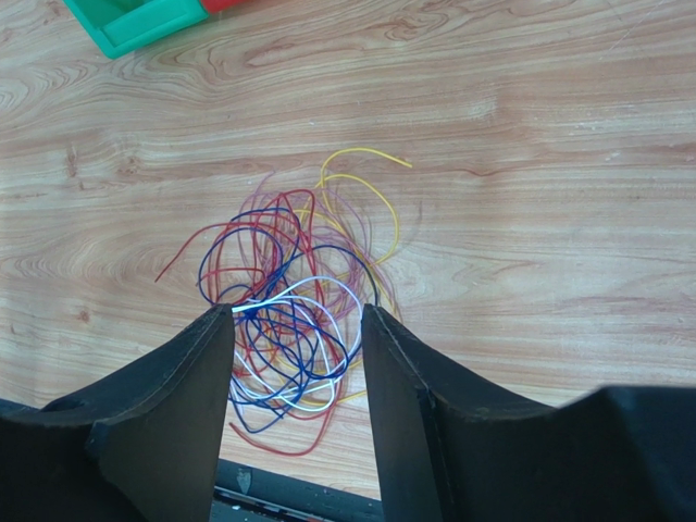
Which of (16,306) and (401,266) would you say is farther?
(16,306)

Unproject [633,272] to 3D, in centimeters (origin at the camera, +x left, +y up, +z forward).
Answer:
(-17.4, -0.7, 30.6)

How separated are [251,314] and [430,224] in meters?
0.169

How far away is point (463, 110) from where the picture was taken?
340mm

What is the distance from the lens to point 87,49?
1.556 feet

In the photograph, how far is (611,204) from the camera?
31.0cm

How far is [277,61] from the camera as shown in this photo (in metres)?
0.392

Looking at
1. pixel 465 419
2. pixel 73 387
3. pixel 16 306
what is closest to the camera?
pixel 465 419

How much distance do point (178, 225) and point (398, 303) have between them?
222 millimetres

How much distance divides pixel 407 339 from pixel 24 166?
582 mm

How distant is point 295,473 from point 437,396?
357mm

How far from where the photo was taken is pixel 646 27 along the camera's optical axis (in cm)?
30.2

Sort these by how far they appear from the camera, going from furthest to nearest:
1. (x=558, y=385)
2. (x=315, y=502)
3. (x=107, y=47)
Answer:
(x=107, y=47)
(x=315, y=502)
(x=558, y=385)

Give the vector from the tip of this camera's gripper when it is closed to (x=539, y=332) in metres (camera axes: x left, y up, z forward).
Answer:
(-0.143, -0.031, 0.177)

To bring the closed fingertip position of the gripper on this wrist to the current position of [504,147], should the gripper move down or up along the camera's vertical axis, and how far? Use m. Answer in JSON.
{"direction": "up", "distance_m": 0.094}

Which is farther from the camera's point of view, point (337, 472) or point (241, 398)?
point (241, 398)

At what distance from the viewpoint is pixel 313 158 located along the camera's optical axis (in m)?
0.382

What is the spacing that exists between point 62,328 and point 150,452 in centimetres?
52.0

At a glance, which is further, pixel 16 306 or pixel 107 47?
pixel 16 306

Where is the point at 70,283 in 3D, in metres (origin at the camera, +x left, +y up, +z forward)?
(0.308, -0.025, 0.488)

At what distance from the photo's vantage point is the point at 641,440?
34 mm

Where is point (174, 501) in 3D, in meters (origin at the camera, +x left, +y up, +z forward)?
(0.030, -0.042, 0.078)

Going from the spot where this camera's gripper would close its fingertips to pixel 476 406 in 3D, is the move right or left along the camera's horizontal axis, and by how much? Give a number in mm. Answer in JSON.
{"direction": "right", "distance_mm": 36}

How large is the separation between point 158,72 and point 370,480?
0.416 m

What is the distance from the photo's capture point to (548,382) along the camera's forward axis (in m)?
0.324

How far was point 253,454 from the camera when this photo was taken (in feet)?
1.332

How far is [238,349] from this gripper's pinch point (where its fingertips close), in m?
0.280
